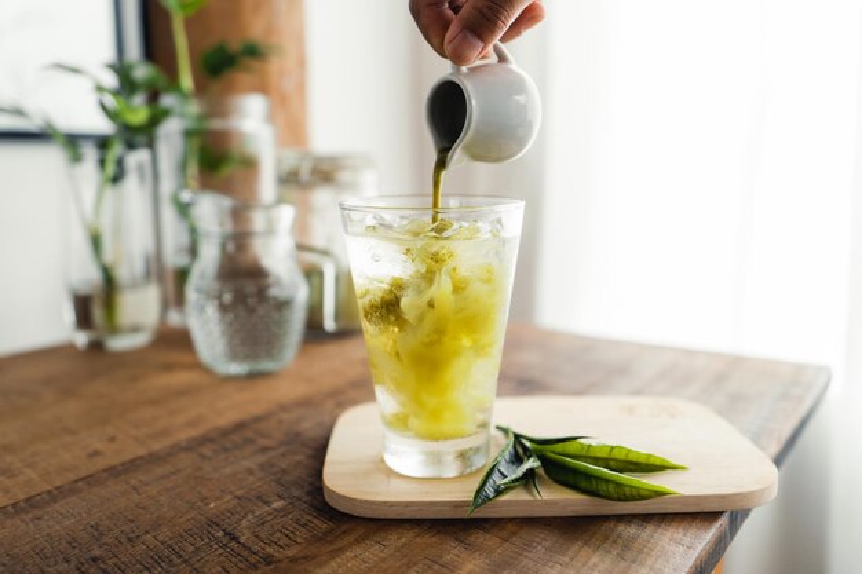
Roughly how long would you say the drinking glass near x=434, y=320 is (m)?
roughly 0.145 metres

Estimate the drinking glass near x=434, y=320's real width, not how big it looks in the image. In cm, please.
roughly 7.5 centimetres

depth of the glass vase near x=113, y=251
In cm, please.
roughly 82.9 centimetres

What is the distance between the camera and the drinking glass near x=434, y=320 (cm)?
roughly 56.6 centimetres

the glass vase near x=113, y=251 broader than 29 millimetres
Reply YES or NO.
YES

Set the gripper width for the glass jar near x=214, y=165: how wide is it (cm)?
roughly 10.3 centimetres

